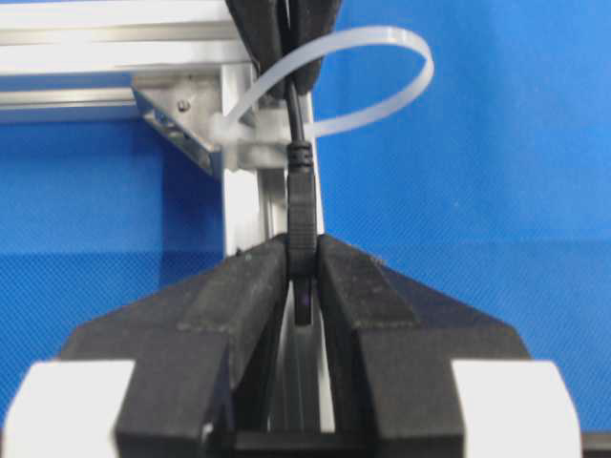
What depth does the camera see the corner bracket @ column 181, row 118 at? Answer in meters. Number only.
0.196

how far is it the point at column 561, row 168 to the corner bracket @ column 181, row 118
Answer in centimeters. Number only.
13.9

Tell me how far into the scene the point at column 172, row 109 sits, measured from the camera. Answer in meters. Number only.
0.198

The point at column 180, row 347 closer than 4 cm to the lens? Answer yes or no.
No.

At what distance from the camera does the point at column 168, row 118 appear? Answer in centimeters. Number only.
20.4

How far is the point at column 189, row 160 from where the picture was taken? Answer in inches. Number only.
8.5

